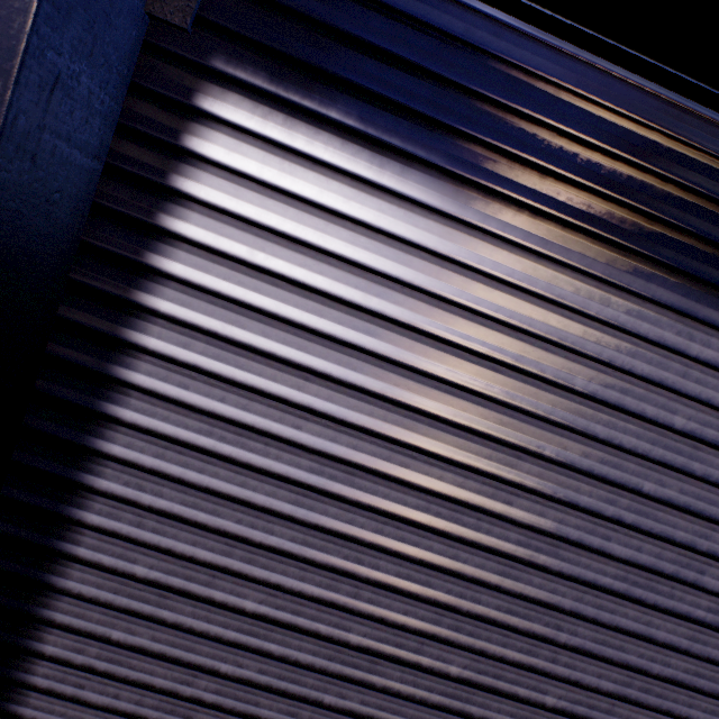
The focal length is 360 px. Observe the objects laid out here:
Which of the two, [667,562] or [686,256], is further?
[667,562]

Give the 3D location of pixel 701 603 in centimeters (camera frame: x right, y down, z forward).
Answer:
(137, 98, 144)

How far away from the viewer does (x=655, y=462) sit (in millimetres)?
1375

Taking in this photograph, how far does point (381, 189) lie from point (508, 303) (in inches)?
23.7

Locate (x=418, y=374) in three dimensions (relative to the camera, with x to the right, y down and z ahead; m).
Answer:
(0.21, 0.06, 1.30)

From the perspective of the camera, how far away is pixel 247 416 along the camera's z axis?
1292 millimetres

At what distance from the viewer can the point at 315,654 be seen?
1392mm

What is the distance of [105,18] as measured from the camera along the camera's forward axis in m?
1.01

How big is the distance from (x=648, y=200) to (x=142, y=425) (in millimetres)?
1971

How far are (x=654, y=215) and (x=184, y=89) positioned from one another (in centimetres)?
167

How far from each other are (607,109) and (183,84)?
1.44m

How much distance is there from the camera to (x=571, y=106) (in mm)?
1237

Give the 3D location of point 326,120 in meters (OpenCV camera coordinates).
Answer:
(-0.11, -0.80, 1.21)

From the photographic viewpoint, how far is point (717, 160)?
4.19ft

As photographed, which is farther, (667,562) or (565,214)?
(667,562)

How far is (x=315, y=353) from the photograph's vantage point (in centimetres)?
128

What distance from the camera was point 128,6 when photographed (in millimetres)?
1067

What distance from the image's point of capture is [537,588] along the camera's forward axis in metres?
1.40

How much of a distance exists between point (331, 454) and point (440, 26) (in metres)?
1.51

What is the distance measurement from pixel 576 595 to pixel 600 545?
0.73ft

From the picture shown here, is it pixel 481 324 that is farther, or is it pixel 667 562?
pixel 667 562
